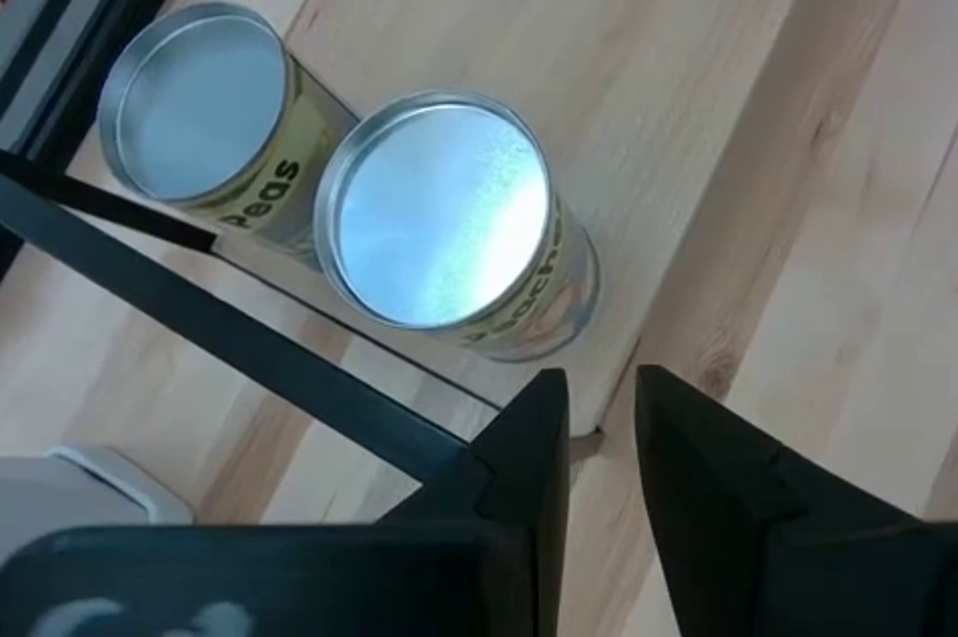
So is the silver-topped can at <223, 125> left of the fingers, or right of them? Left
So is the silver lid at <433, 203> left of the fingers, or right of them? Left
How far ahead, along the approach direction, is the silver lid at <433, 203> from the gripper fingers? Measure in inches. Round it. 3 in
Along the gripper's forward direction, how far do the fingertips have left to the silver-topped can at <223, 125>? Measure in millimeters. 107 mm
